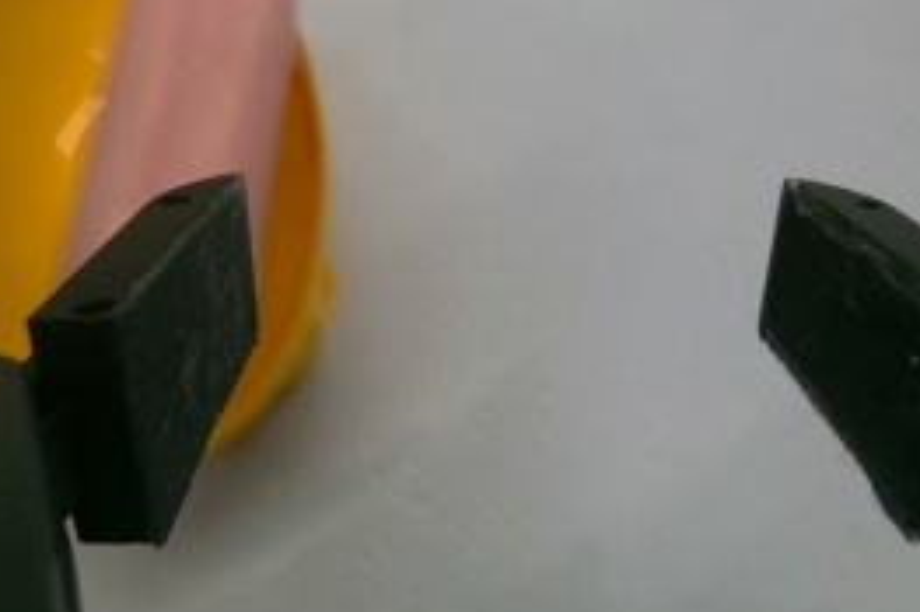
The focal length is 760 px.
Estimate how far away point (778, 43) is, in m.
0.244
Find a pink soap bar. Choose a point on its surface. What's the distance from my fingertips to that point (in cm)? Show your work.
Where the fingertips would meet: at (495, 212), depth ≈ 10.8 cm
Pink soap bar: at (208, 36), depth ≈ 15.4 cm
Forward = object depth − fingertip depth = 15.4 − 10.8 = 4.6 cm
Right of the fingertips ≈ -5.6 cm
Down from the fingertips ≈ -3.8 cm
Straight-line distance = √(forward² + right² + down²) = √(4.6² + (-5.6)² + (-3.8)²) = 8.2 cm
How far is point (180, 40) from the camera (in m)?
0.153
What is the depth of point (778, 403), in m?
0.193
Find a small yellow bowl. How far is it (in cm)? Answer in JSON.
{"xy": [22, 96], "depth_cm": 16.3}
